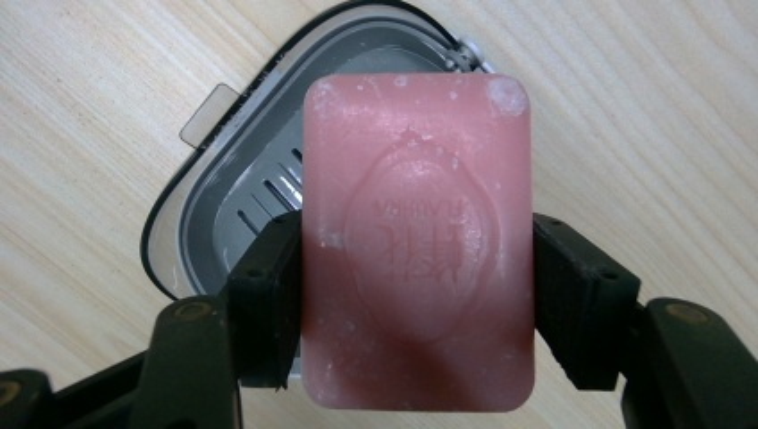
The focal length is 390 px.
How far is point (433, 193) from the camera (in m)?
0.082
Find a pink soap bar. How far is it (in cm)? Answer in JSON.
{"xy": [419, 306], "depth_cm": 8.4}
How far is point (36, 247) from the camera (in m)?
0.187
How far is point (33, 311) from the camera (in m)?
0.196
